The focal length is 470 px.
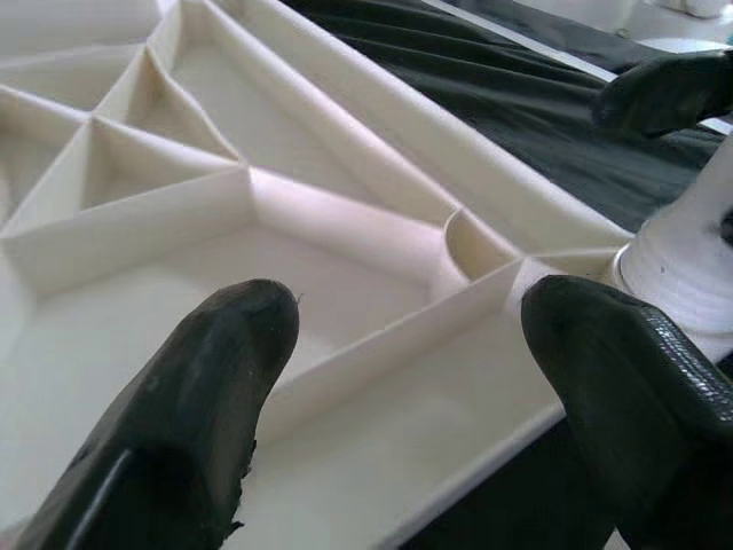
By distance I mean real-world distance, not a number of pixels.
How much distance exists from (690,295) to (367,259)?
15.7cm

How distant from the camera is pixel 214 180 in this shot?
0.224 m

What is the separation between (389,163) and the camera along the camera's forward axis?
264 millimetres

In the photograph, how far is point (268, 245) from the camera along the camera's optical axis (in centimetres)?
23.9

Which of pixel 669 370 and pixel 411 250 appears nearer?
pixel 669 370

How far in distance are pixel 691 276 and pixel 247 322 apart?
22.5cm

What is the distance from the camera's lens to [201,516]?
0.199 feet

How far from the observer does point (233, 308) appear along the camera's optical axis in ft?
0.258

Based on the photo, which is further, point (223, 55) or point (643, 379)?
point (223, 55)

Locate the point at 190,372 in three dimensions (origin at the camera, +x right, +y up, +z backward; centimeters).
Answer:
(-2.4, -1.3, -6.2)

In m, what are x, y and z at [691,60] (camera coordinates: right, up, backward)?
(0.132, 0.088, -0.193)

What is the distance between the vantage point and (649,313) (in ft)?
0.234

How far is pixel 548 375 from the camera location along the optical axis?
9.2 centimetres

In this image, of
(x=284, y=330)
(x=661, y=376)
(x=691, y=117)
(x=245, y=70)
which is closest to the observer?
(x=661, y=376)

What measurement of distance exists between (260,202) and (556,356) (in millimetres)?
187

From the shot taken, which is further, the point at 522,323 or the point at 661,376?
the point at 522,323

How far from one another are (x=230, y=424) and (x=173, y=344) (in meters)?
0.015

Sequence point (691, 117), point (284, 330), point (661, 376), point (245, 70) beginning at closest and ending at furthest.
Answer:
point (661, 376), point (284, 330), point (691, 117), point (245, 70)

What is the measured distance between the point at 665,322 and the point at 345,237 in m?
0.177

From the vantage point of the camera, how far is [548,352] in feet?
0.296

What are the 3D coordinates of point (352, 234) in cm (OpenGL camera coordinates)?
(-0.9, 2.0, -23.4)

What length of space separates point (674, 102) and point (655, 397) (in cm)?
18.8

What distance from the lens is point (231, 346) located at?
0.230 ft
